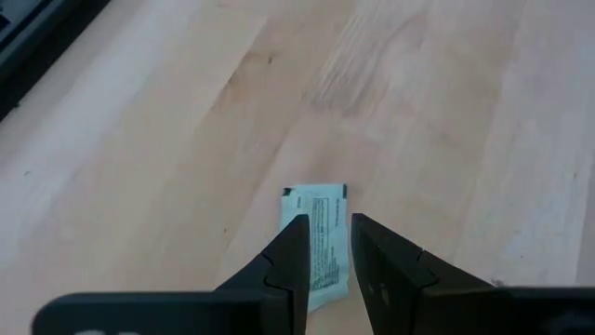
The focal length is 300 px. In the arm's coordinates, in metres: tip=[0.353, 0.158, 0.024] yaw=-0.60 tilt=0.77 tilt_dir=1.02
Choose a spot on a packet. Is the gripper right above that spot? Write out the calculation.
Packet: at (316, 213)
Spot straight below the gripper: (326, 235)
Gap right in the image ≈ -0.004 m
Gap up in the image ≈ 0.009 m
Image right, in the arm's axes = (cos(yaw), sin(yaw)) = (cos(-0.60), sin(-0.60)) = (0.825, -0.565)
Image up, in the arm's axes = (-sin(yaw), cos(yaw)) = (0.565, 0.825)
Move = gap right × image right + gap up × image up = -0.004 × (0.825, -0.565) + 0.009 × (0.565, 0.825) = (0.002, 0.010) m
Target = tip + move = (0.353, 0.158) + (0.002, 0.010) = (0.355, 0.168) m
Distance to move = √(0.002² + 0.010²) = 0.010 m
Lined up (within 0.02 m)? 0.010 < 0.02, so yes
